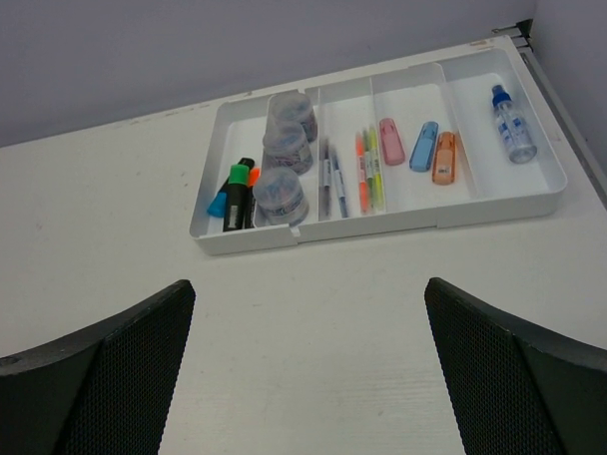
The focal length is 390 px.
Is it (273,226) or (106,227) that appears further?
(106,227)

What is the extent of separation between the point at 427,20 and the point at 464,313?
2.183 feet

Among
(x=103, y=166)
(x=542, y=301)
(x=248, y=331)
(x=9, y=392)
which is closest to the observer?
(x=9, y=392)

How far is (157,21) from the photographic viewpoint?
2.112 feet

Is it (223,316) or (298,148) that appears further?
(298,148)

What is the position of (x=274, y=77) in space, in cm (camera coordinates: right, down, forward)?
(-5.4, -27.7, 72.6)

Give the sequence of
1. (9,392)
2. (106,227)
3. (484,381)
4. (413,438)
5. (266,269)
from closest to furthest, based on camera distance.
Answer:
(9,392) → (484,381) → (413,438) → (266,269) → (106,227)

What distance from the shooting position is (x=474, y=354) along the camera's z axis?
0.341ft

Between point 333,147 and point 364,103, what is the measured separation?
9.9 cm

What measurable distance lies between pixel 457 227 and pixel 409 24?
39.2 centimetres

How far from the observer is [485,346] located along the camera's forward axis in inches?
3.85

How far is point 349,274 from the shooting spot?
45.3 centimetres

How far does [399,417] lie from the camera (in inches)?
13.99

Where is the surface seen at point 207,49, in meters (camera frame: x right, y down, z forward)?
(-0.166, -0.308, 0.682)

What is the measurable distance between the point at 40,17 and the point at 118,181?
11.19 inches

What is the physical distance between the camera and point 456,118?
1.665ft

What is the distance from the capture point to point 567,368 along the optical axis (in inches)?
2.63

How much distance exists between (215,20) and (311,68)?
18.1cm

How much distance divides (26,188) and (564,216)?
2.800ft

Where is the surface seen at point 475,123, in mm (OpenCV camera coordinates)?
(235, -142, 528)

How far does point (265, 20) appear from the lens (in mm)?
641

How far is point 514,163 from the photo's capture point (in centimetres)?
47.5

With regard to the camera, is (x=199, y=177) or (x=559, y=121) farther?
(x=199, y=177)
